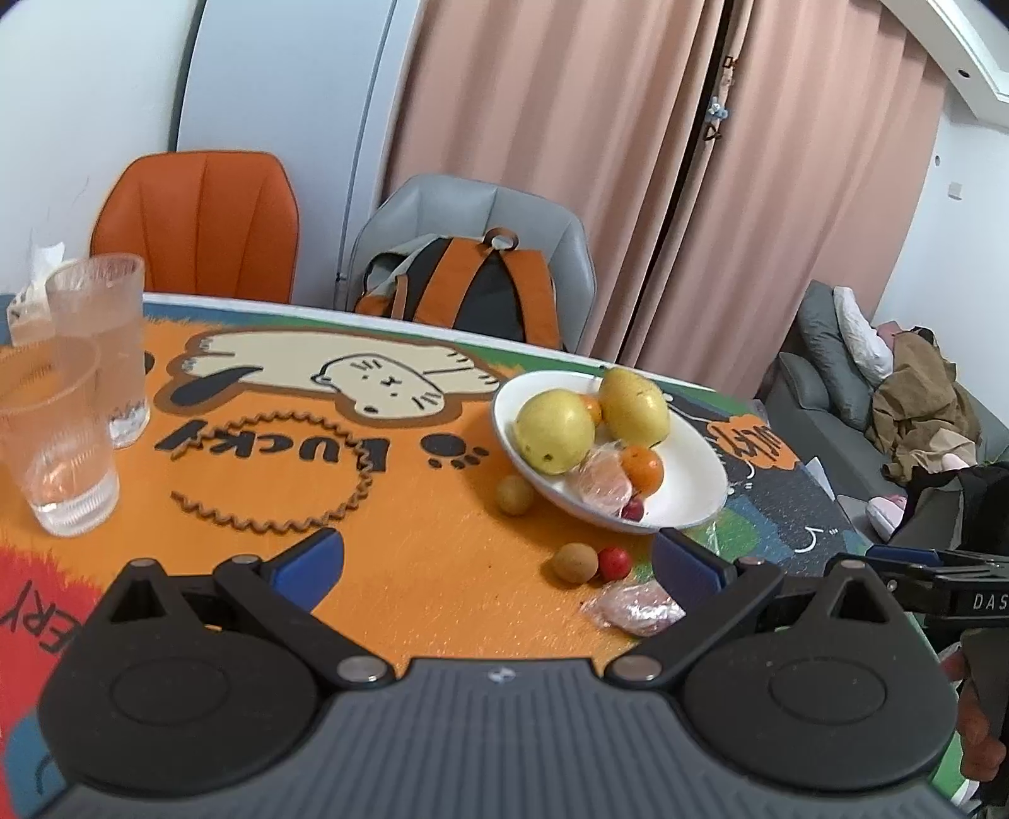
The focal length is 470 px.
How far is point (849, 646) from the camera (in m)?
0.05
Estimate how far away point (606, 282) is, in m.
1.63
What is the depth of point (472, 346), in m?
0.54
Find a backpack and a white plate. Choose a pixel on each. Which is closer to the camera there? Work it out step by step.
Backpack: pixel (485, 285), depth ≈ 79.9 cm
White plate: pixel (692, 493), depth ≈ 36.4 cm
Comparison: 36.4 < 79.9
Answer: white plate
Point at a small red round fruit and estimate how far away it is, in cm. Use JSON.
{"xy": [615, 561], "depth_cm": 28.0}
